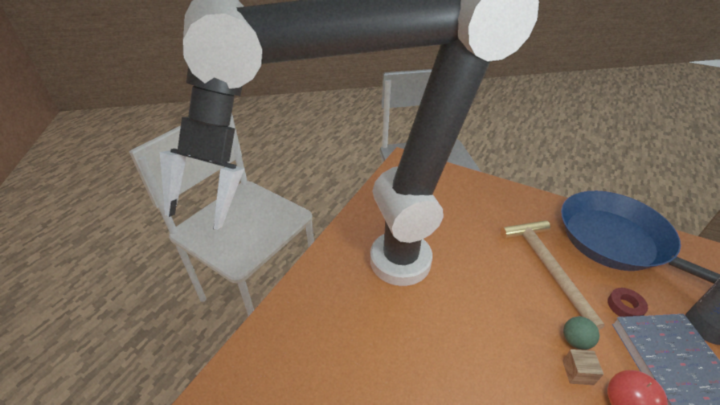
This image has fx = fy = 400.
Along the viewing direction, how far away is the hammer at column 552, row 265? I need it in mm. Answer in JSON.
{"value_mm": 828}
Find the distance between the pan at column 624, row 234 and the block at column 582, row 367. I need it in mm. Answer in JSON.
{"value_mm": 424}
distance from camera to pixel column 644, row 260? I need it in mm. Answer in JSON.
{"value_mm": 863}
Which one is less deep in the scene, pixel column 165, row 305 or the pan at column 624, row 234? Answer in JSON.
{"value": "pan at column 624, row 234"}
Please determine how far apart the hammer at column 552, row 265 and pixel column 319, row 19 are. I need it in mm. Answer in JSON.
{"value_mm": 663}
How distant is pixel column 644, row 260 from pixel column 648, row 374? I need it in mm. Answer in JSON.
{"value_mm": 289}
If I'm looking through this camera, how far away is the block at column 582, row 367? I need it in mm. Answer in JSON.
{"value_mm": 646}
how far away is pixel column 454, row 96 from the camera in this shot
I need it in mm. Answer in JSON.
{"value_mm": 584}
